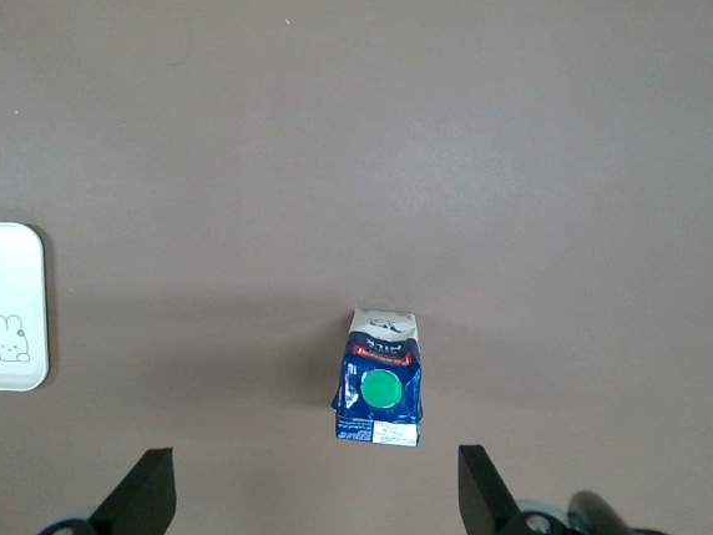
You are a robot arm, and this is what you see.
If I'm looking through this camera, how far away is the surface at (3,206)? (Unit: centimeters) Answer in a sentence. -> The z-distance from the camera to the surface at (3,206) is 60.8 centimeters.
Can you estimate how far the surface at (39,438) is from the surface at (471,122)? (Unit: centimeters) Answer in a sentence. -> The vector from the surface at (471,122) to the surface at (39,438) has a length of 69.6 centimeters.
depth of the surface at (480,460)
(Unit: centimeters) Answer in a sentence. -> The range from the camera to the surface at (480,460) is 13.3 centimeters.
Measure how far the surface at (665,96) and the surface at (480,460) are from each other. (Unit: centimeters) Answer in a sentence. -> As the crow flies, the surface at (665,96) to the surface at (480,460) is 60.1 centimeters.
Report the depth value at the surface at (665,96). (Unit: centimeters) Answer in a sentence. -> The distance from the camera to the surface at (665,96) is 57.0 centimeters.
